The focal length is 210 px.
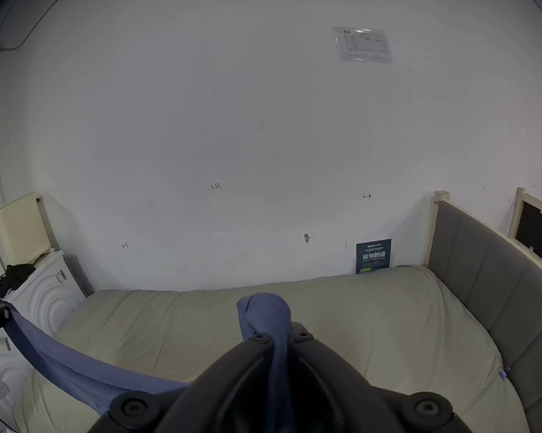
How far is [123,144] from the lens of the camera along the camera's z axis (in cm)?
79.5

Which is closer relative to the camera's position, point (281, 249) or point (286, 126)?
point (286, 126)

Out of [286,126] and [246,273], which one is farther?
[246,273]

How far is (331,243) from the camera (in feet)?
2.910

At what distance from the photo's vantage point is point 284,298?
2.607 ft

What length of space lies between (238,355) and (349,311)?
2.327ft

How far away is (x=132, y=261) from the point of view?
3.328 ft

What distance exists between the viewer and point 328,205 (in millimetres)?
832

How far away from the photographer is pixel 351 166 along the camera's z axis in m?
0.772

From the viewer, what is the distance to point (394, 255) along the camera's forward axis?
0.881m

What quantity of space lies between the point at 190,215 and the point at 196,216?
3.1cm

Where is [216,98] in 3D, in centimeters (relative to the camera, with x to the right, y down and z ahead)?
(-21.7, -46.6, 71.9)

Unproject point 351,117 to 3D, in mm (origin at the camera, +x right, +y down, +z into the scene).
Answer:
(304, -390, 706)

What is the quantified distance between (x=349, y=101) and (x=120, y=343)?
1.360 metres

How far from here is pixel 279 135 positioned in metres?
0.756

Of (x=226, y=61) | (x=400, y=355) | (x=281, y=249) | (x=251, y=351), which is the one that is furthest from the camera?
(x=281, y=249)

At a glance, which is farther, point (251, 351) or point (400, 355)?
point (400, 355)

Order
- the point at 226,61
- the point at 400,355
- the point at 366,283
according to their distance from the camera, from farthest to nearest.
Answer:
the point at 366,283, the point at 226,61, the point at 400,355

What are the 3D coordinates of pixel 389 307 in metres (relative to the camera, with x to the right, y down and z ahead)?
(0.425, 0.321, 0.613)

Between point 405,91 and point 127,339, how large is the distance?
61.51 inches

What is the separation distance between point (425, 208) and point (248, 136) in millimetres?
843

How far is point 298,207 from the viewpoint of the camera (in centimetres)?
84.5

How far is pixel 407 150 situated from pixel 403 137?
60mm
